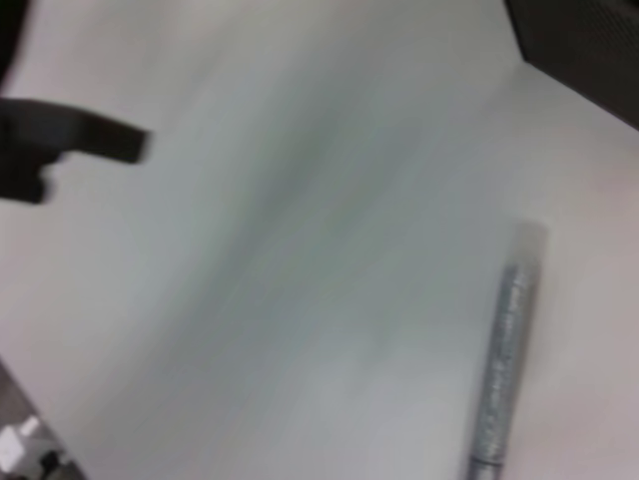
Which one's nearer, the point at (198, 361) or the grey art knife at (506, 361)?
the grey art knife at (506, 361)
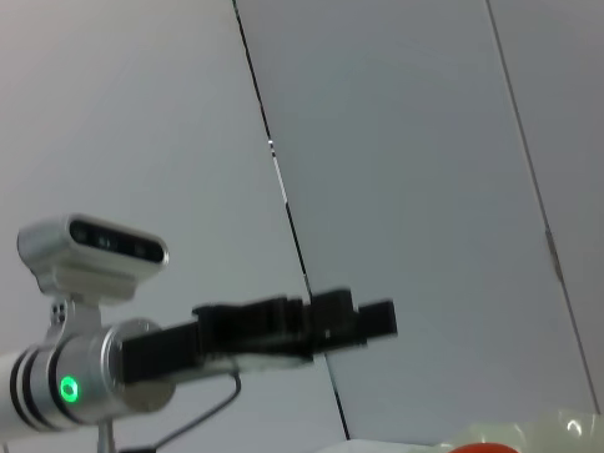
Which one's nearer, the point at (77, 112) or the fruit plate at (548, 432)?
the fruit plate at (548, 432)
